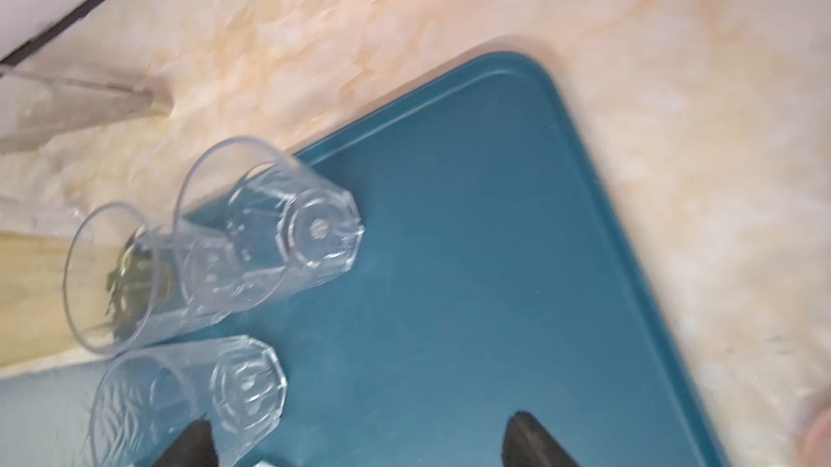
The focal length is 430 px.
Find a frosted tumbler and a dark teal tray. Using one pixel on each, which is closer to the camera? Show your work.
Frosted tumbler: at (3, 448), depth: about 21.6 cm
Dark teal tray: at (488, 315), depth: about 24.8 cm
Comparison: 21.6 < 24.8
Closer to the camera: frosted tumbler
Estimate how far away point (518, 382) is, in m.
0.238
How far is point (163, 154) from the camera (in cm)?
37.7
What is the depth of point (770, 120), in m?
0.206
